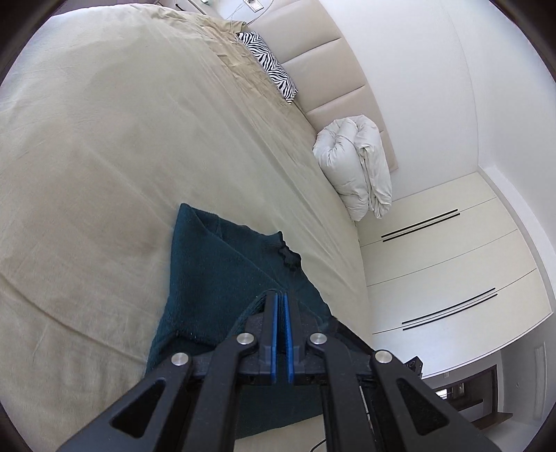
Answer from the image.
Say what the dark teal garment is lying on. the beige bed
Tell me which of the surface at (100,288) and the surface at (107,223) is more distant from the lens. the surface at (107,223)
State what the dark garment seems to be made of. It seems to be made of soft fabric.
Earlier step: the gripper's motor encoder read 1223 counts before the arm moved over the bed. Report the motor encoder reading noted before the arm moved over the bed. The motor encoder read 1223 counts.
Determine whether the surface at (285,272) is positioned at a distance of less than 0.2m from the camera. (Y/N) N
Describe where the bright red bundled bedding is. The bundled bedding is white, not bright red, and it sits near the edge of the bed.
